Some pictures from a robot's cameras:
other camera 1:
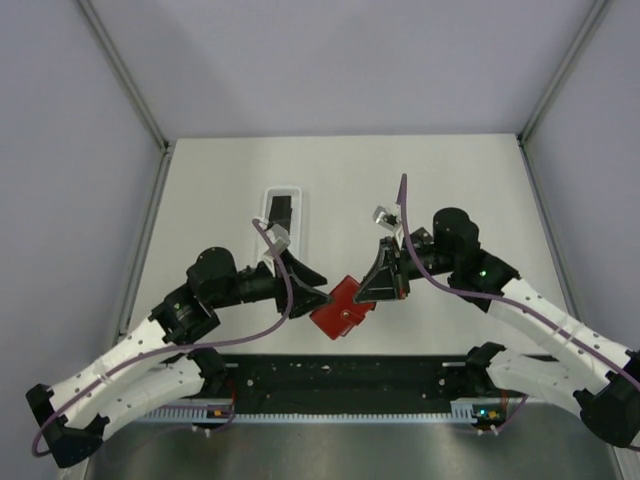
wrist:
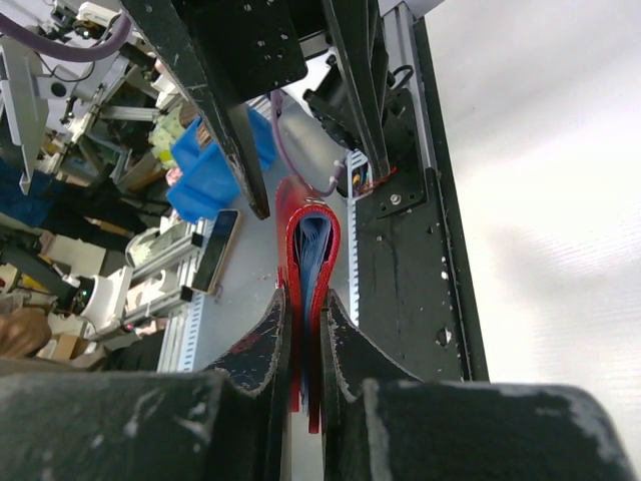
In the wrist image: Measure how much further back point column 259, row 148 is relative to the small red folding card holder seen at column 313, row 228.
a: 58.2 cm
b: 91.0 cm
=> a: 58.2 cm
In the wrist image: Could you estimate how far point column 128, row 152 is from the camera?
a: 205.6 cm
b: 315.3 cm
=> b: 315.3 cm
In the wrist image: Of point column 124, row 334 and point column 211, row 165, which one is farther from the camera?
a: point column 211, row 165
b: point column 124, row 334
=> b: point column 124, row 334
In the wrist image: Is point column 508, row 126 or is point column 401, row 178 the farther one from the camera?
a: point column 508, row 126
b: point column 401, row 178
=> b: point column 401, row 178
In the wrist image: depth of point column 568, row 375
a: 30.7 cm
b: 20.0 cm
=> a: 30.7 cm
